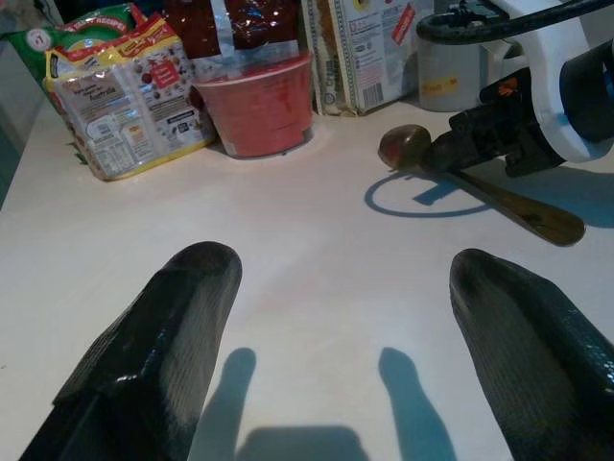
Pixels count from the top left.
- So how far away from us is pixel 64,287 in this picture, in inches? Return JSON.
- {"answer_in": 10.6}
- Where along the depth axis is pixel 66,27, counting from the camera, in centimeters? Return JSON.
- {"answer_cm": 45.3}
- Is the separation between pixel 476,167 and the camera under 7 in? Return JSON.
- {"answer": false}
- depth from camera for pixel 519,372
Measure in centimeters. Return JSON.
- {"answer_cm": 7.2}
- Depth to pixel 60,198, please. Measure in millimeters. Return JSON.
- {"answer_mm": 420}
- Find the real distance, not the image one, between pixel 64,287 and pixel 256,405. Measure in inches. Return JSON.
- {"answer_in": 7.3}
